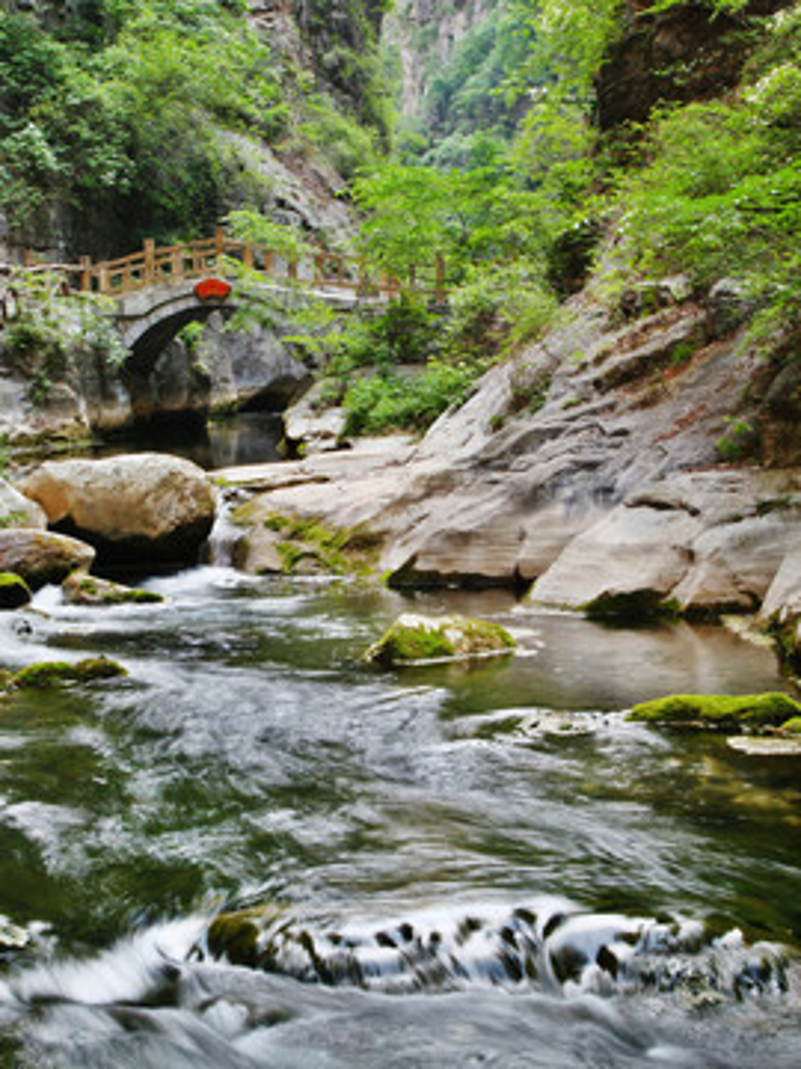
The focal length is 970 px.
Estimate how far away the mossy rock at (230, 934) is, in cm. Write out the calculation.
Endpoints: (235, 910), (235, 965)
True span: about 21.2 cm
Span in pixels = 965 - 910 = 55 px
Depth = focal length * true span / span in pixels = 970 * 21.2 / 55 = 373.9 cm
